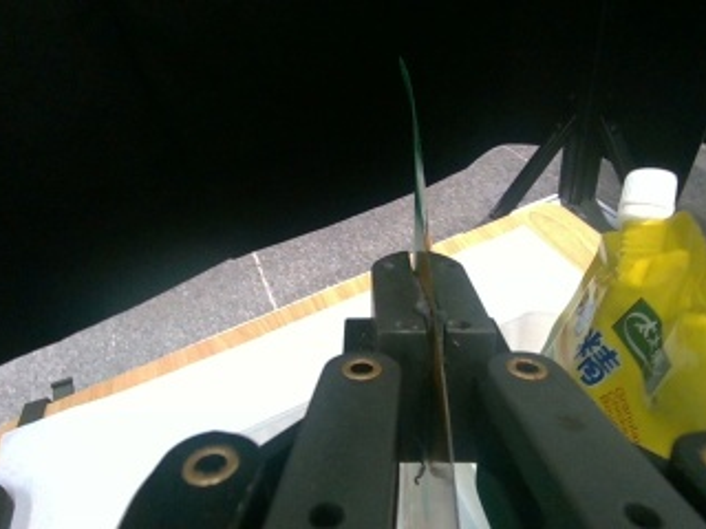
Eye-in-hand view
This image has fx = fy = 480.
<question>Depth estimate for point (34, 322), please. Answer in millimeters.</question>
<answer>Maybe 1241 millimeters.</answer>
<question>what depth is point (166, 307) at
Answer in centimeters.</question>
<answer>I'd say 143.4 centimeters.</answer>
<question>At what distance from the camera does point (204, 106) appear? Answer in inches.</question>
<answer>Approximately 41.8 inches.</answer>
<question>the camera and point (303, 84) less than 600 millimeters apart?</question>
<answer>no</answer>
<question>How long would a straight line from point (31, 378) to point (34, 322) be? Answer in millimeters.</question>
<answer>That's roughly 196 millimeters.</answer>
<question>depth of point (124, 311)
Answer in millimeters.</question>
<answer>Estimated at 1333 millimeters.</answer>
